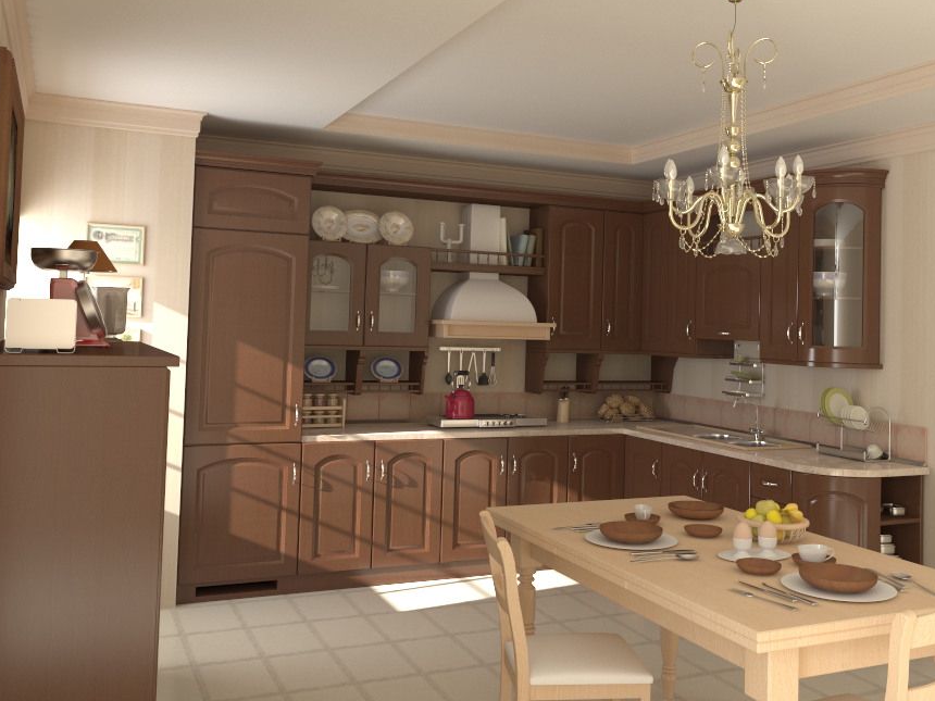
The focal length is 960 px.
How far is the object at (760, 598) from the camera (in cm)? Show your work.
Edge pixels: (730, 588), (797, 609)
True size ≈ 17.9 cm
Size in pixels = √((797 - 730)² + (609 - 588)²) = 70 px
Depth = focal length · true size / size in pixels = 960 · 17.9 / 70 = 245.5 cm
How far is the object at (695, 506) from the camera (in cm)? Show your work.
Edge pixels: (669, 506), (723, 507)
True size ≈ 20.1 cm
Size in pixels = √((723 - 669)² + (507 - 506)²) = 54 px
Depth = focal length · true size / size in pixels = 960 · 20.1 / 54 = 357.3 cm
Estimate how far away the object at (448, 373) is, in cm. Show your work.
Edge pixels: (447, 347), (449, 384)
True size ≈ 24.0 cm
Size in pixels = √((449 - 447)² + (384 - 347)²) = 37 px
Depth = focal length · true size / size in pixels = 960 · 24.0 / 37 = 622.7 cm
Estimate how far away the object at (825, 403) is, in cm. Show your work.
Edge pixels: (831, 387), (832, 423)
True size ≈ 18.9 cm
Size in pixels = √((832 - 831)² + (423 - 387)²) = 36 px
Depth = focal length · true size / size in pixels = 960 · 18.9 / 36 = 504.0 cm
